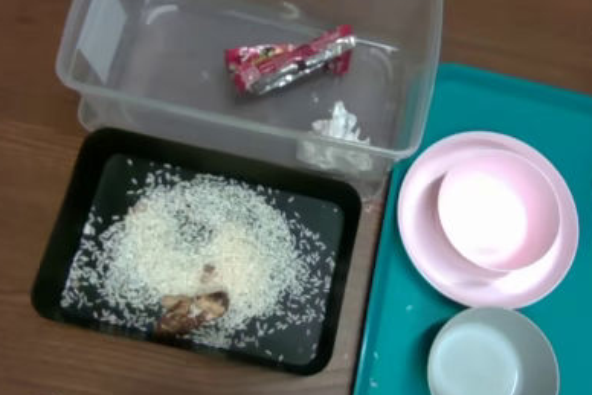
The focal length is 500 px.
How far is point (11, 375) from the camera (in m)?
0.450
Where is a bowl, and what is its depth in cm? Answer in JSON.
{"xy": [493, 366], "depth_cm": 47.9}
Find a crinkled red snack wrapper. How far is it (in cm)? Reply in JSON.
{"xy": [275, 66], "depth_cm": 48.5}
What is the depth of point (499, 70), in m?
0.560
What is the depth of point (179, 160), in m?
0.492
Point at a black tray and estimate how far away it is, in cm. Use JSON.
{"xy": [119, 156], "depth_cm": 49.8}
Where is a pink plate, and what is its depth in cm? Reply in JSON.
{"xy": [479, 287], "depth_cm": 49.0}
